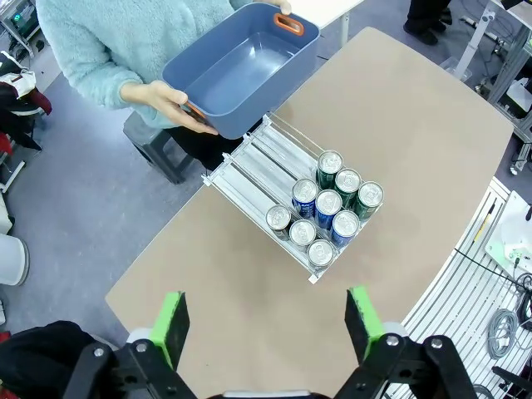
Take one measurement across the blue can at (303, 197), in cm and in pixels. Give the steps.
Real size ≈ 4.3 cm
Opposite edges: (293, 196), (315, 200)
Size in pixels = √((315 - 293)² + (200 - 196)²) = 22 px
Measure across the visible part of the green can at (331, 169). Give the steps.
Real size ≈ 4.3 cm
Opposite edges: (318, 169), (339, 170)
Size in pixels = √((339 - 318)² + (170 - 169)²) = 21 px
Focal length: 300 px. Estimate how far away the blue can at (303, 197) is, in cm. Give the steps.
Distance = focal length × real size / size in pixels = 300 × 4.3 / 22 = 58.6 cm
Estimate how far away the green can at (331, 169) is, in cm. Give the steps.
Distance = focal length × real size / size in pixels = 300 × 4.3 / 21 = 61.4 cm
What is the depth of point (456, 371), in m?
0.073
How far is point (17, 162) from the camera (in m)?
2.053
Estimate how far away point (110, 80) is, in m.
0.527
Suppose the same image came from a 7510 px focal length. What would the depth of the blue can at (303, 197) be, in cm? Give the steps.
Distance = focal length × real size / size in pixels = 7510 × 4.3 / 22 = 1467.9 cm
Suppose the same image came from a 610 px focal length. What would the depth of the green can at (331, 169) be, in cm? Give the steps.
Distance = focal length × real size / size in pixels = 610 × 4.3 / 21 = 124.9 cm
